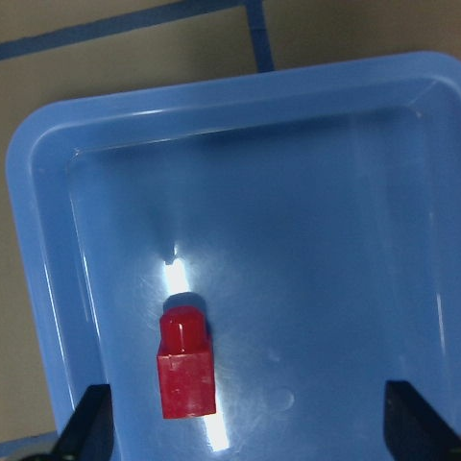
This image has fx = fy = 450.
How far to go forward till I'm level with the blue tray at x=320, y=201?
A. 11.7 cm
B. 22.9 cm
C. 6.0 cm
A.
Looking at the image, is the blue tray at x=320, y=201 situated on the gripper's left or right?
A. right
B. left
A.
